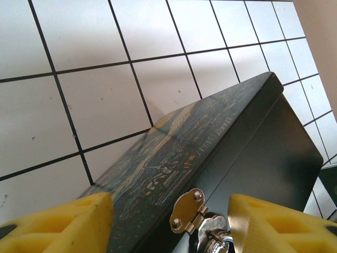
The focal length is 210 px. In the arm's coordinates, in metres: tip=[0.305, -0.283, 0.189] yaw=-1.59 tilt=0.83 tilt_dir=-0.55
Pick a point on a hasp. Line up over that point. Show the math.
Hasp: pixel (186, 211)
Going straight down, the gripper lands at: (163, 202)
Offset right in the image ≈ 0.010 m
Offset up in the image ≈ -0.004 m
Image right, in the arm's axes = (cos(yaw), sin(yaw)) = (cos(-1.59), sin(-1.59)) = (-0.019, -1.000)
Image up, in the arm's axes = (-sin(yaw), cos(yaw)) = (1.000, -0.019)
Move = offset right * image right + offset up * image up = 0.010 * (-0.019, -1.000) + (-0.004) * (1.000, -0.019) = (-0.004, -0.010) m
Target = tip + move = (0.305, -0.283) + (-0.004, -0.010) = (0.301, -0.293) m
Distance to move = sqrt((-0.004)^2 + (-0.010)^2) = 0.011 m
Lined up to begin with (within 0.02 m)? 0.011 < 0.02, so yes
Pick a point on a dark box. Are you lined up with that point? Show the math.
Dark box: pixel (210, 126)
Going straight down, the gripper lands at: (163, 202)
Offset right in the image ≈ 0.045 m
Offset up in the image ≈ 0.046 m
Image right, in the arm's axes = (cos(yaw), sin(yaw)) = (cos(-1.59), sin(-1.59)) = (-0.019, -1.000)
Image up, in the arm's axes = (-sin(yaw), cos(yaw)) = (1.000, -0.019)
Move = offset right * image right + offset up * image up = 0.045 * (-0.019, -1.000) + 0.046 * (1.000, -0.019) = (0.045, -0.046) m
Target = tip + move = (0.305, -0.283) + (0.045, -0.046) = (0.350, -0.329) m
Distance to move = sqrt(0.045^2 + (-0.046)^2) = 0.064 m
Lined up (within 0.02 m)? 0.064 >= 0.02, so no
